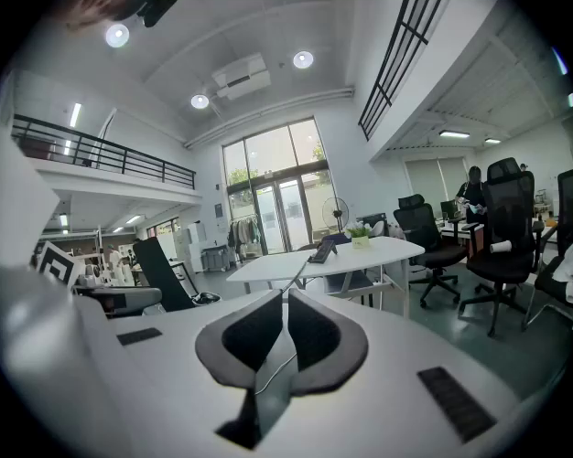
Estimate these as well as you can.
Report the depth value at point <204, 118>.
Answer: 3.98 m
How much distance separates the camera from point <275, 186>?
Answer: 4.32 m
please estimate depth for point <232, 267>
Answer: 4.09 m
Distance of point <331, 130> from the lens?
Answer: 3.63 m
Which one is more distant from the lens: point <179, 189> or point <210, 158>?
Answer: Point <210, 158>
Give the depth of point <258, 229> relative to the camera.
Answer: 4.41 m
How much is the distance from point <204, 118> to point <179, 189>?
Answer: 3.00 m
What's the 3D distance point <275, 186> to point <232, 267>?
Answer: 2.90 m
